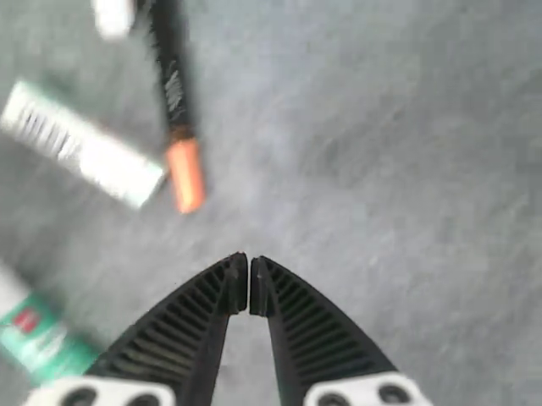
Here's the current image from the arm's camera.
the eraser seen at (80, 144) distance to camera (inches): 5.5
direct distance the eraser seen at (80, 144)–the spot at pixel (524, 201) (inches): 7.1
the spot at pixel (283, 49) distance from lens (inches): 5.8
the spot at pixel (179, 13) depth (inches): 5.6
the spot at pixel (416, 33) depth value (inches): 5.7
the spot at pixel (80, 109) / the spot at pixel (266, 19) distance (inches): 3.2
